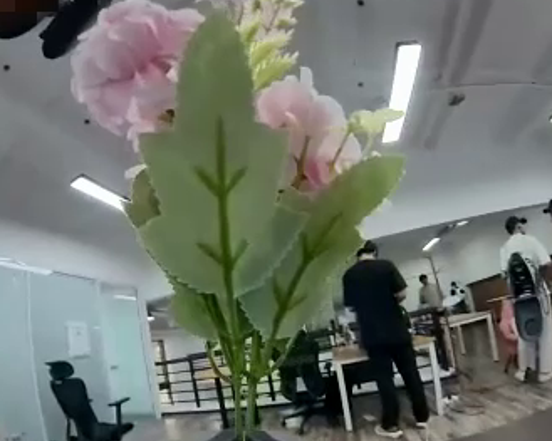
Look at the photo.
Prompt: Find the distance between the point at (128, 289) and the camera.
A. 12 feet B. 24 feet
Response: A.

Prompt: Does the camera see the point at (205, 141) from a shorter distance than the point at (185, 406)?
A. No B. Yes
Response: B.

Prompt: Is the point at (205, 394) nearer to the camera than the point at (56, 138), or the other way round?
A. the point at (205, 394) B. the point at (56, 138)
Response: B.

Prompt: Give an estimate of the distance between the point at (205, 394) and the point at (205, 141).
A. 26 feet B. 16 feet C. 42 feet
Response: B.

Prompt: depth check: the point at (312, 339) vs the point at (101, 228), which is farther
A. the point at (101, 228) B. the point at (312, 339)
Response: A.

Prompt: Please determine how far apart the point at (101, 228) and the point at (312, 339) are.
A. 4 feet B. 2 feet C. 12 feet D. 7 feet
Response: C.

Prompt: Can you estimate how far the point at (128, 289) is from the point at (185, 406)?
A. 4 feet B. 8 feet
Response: B.

